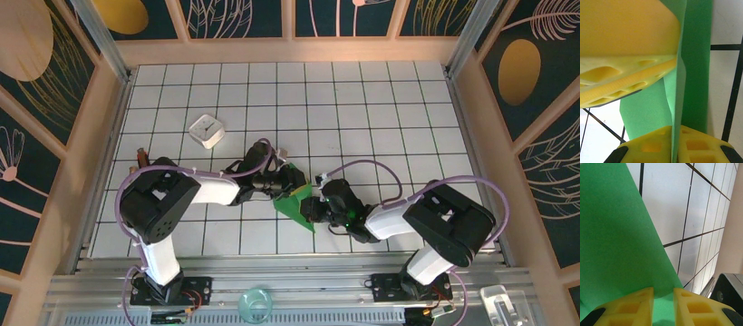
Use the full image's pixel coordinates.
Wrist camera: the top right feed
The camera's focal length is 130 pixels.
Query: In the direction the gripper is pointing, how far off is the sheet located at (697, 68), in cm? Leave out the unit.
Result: 2.3
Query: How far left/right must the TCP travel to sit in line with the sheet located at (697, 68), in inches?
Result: right by 0.7
